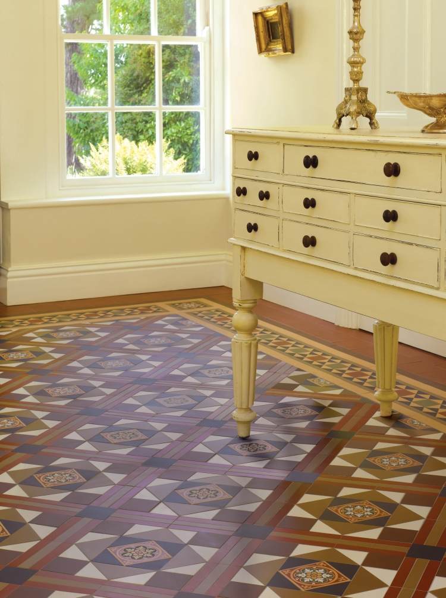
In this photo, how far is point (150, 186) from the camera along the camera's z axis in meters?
6.32

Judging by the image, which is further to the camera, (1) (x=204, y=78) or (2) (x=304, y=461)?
(1) (x=204, y=78)

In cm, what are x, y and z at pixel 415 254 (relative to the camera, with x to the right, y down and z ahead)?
(53, -12, 234)

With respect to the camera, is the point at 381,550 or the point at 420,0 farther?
the point at 420,0

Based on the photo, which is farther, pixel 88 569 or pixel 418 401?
pixel 418 401

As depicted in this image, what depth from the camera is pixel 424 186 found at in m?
2.28

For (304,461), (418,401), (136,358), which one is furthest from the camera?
(136,358)

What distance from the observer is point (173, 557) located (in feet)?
7.78

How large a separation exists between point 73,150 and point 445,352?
3084mm

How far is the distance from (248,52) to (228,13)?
475 millimetres

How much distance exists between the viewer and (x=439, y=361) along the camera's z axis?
4387 millimetres

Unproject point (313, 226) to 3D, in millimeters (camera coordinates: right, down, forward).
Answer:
(295, -239, 2783)

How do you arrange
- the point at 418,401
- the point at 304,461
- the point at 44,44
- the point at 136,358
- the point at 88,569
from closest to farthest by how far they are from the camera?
the point at 88,569 → the point at 304,461 → the point at 418,401 → the point at 136,358 → the point at 44,44

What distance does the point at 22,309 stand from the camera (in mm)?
5578

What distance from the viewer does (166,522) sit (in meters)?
2.59

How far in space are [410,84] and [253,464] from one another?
7.92ft

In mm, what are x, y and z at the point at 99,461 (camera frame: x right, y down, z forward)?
(-447, 587, 3076)

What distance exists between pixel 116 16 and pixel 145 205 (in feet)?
4.49

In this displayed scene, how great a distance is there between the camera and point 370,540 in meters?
2.47

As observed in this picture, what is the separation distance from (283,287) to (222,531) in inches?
36.9

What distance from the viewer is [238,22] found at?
19.8 feet

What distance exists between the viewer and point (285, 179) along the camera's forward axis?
292cm

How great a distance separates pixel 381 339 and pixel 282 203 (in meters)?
0.84
